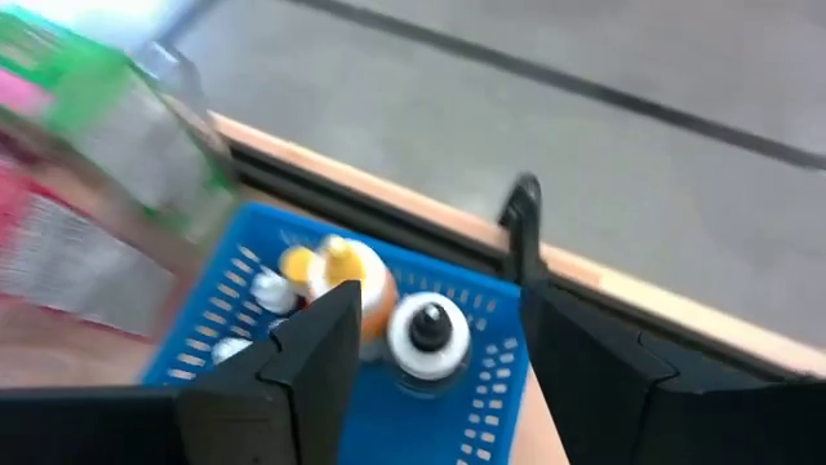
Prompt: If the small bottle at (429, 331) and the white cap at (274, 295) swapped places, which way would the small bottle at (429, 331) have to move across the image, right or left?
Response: left

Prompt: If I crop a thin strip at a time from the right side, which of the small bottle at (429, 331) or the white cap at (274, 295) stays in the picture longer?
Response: the white cap

